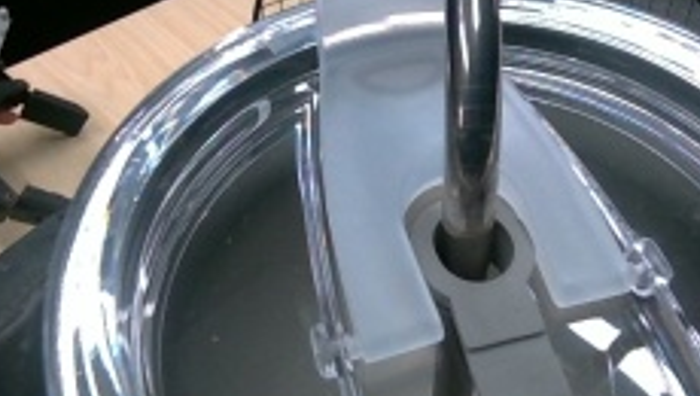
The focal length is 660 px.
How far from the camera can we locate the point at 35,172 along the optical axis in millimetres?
478

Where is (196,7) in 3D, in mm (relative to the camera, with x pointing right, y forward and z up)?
(-138, 604, 173)

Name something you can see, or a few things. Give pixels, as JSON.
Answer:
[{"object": "clear lid", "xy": [518, 266]}, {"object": "metal straw", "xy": [467, 4]}]

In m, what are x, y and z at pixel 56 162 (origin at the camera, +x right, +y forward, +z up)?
(-0.206, 0.483, 0.025)

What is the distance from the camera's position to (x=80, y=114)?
1.588 ft

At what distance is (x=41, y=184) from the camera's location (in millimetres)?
470

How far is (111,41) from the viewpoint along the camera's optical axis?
1.900ft

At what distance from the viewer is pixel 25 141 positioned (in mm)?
499

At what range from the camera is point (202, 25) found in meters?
0.584

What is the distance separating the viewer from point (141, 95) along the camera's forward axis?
52.8cm

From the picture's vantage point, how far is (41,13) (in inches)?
48.68
